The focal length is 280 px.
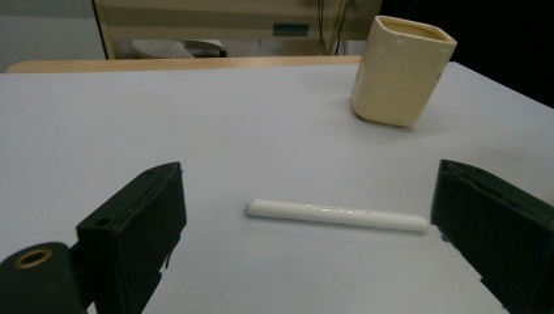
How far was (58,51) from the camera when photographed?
1151 millimetres

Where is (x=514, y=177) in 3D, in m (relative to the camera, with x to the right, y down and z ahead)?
(0.262, 0.022, 0.311)

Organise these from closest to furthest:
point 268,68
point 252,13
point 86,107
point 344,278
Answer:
point 344,278 → point 86,107 → point 268,68 → point 252,13

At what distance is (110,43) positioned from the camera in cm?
123.1

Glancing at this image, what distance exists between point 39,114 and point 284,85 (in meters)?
0.288

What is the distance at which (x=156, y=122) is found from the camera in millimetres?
302

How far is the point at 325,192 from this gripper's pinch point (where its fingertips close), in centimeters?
14.5

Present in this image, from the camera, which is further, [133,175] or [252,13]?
[252,13]

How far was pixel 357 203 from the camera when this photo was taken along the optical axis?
24.7 cm

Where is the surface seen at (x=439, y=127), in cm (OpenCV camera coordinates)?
(21.8, -4.0, 38.0)

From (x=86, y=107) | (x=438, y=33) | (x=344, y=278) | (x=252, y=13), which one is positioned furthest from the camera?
(x=252, y=13)

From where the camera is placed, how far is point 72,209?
20.4cm

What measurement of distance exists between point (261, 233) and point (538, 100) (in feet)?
4.589

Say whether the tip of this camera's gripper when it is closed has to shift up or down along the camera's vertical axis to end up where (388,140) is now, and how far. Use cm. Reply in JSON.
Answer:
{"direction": "up", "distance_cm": 2.7}

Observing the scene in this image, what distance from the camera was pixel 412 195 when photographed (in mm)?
265

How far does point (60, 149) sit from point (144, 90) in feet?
0.422

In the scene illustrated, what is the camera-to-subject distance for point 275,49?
224.8 cm

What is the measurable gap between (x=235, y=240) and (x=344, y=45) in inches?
69.36

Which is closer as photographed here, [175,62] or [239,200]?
[239,200]

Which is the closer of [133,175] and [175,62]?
[133,175]

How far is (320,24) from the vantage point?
62.14 inches

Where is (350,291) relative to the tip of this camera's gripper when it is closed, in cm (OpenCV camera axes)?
(3.8, 8.0, 7.1)

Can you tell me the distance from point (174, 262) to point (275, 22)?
1511 millimetres

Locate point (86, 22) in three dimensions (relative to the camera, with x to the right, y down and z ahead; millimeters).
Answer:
(-764, -539, 1128)

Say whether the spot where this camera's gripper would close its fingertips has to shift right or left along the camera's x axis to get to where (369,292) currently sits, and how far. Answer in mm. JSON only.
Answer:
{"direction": "right", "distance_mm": 51}

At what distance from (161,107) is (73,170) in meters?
0.119

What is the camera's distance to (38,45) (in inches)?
43.91
